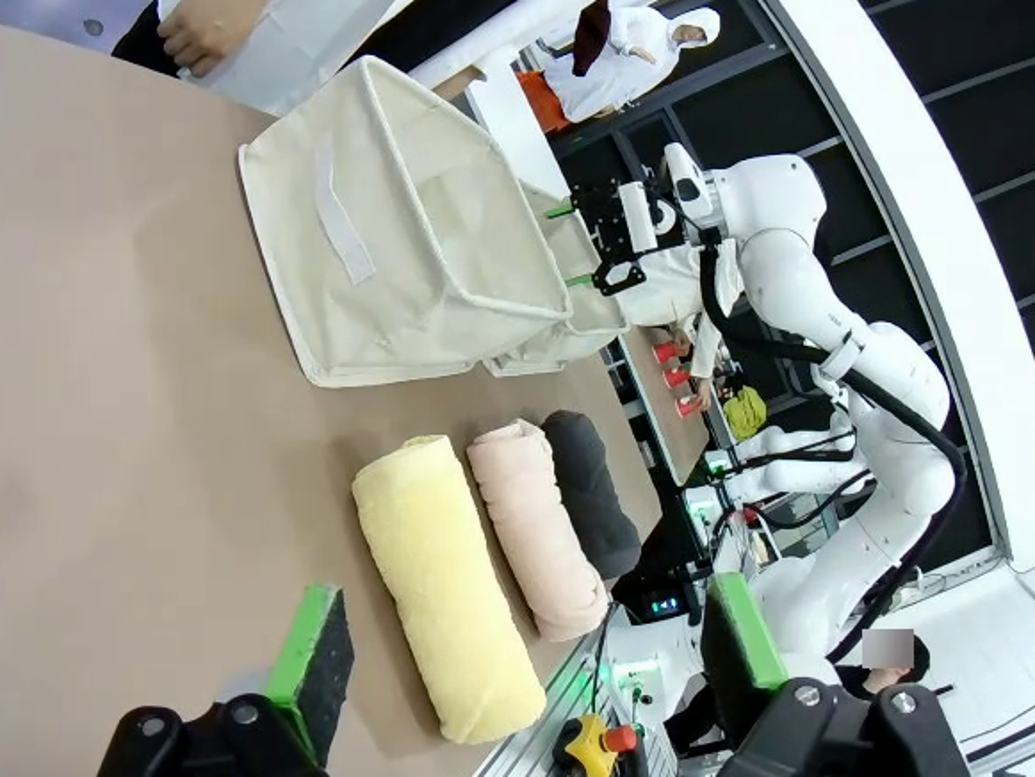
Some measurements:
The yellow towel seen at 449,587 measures 7.3 centimetres across.
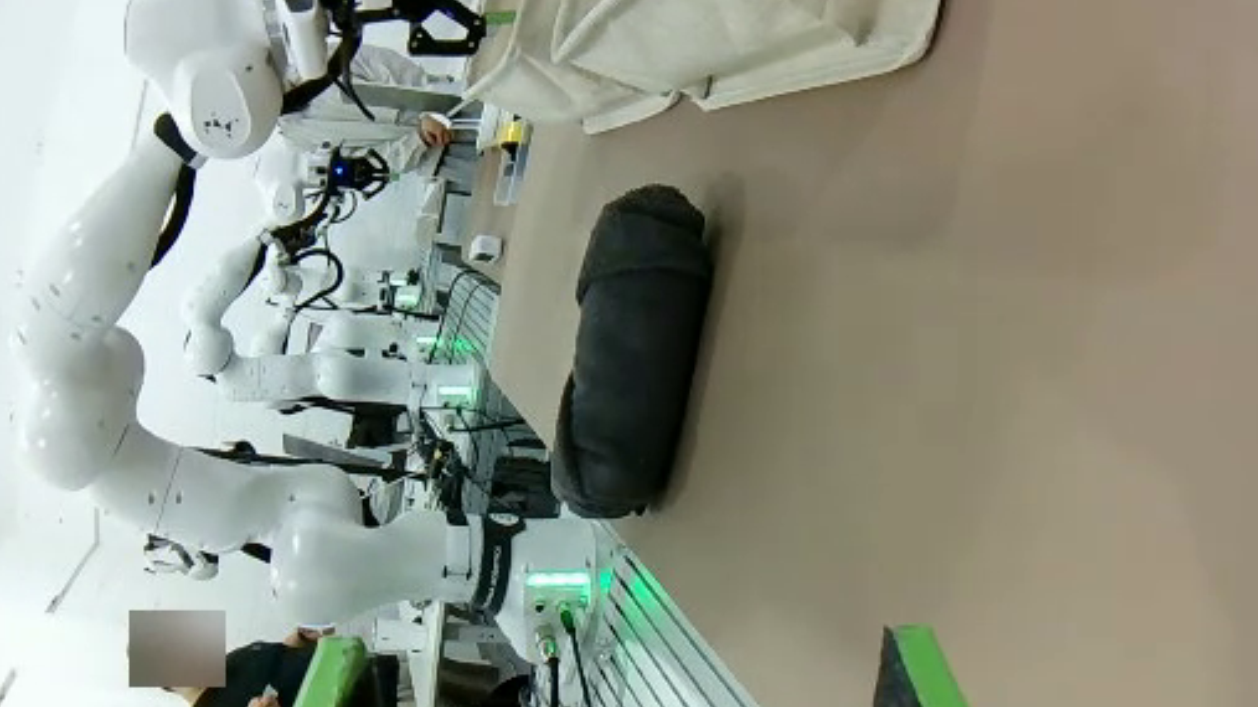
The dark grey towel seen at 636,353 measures 7.5 centimetres across.
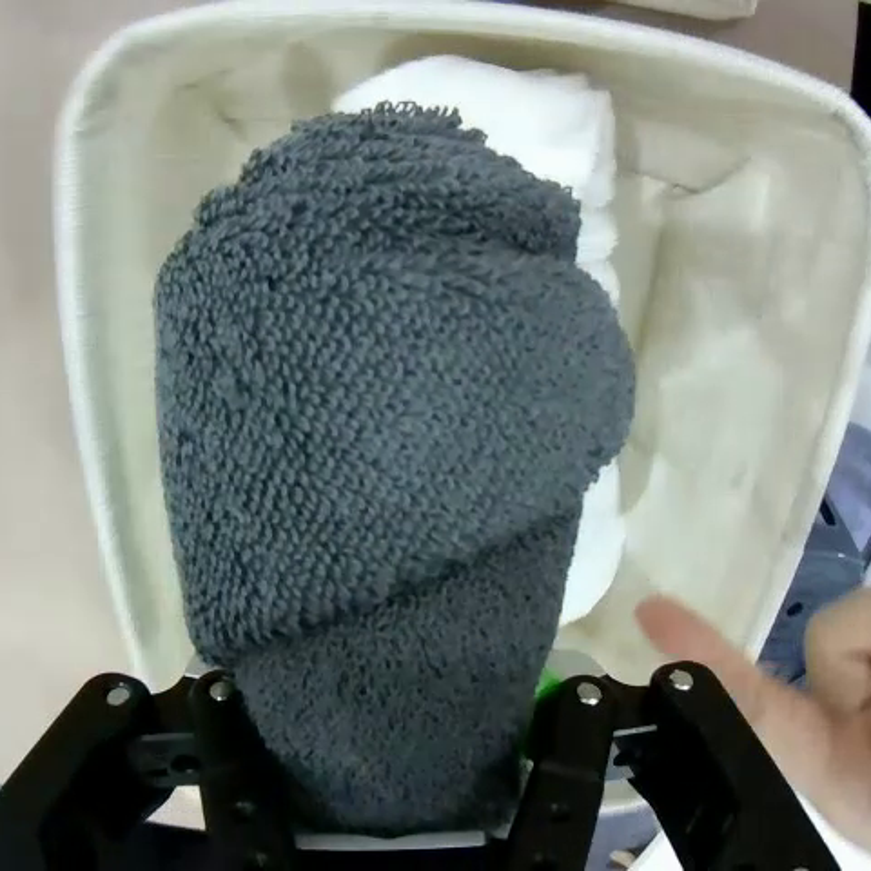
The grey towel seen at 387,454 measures 6.3 centimetres across.
